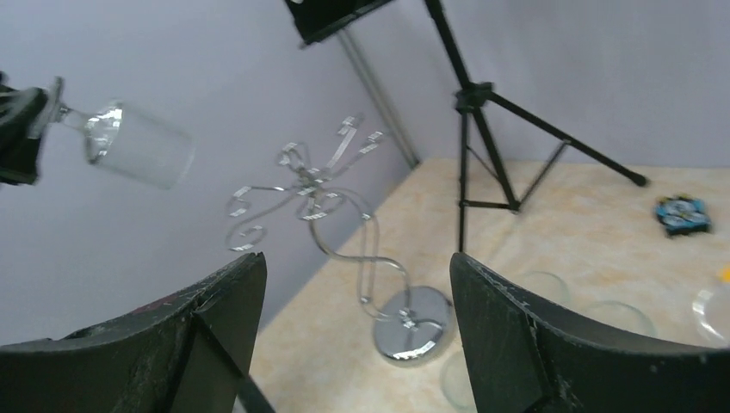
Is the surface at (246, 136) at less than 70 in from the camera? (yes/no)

yes

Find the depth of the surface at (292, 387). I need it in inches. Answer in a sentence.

The camera is 26.0 in from the surface at (292, 387).

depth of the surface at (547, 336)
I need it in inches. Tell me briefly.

Close to 2.8 in.

